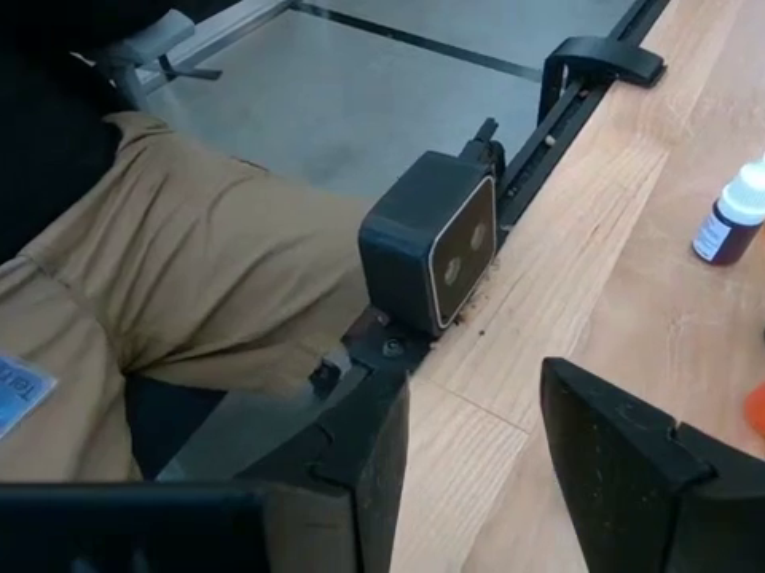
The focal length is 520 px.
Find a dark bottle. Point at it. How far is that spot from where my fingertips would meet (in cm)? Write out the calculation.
Where the fingertips would meet: at (476, 376), depth ≈ 10.9 cm
Dark bottle: at (748, 199), depth ≈ 18.1 cm
Forward = object depth − fingertip depth = 18.1 − 10.9 = 7.2 cm
Right of the fingertips ≈ 10.3 cm
Down from the fingertips ≈ -5.0 cm
Distance = √(forward² + right² + down²) = √(7.2² + 10.3² + (-5.0)²) = 13.5 cm
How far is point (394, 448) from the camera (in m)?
0.08
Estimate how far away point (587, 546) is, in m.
0.08
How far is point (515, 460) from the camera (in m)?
0.16
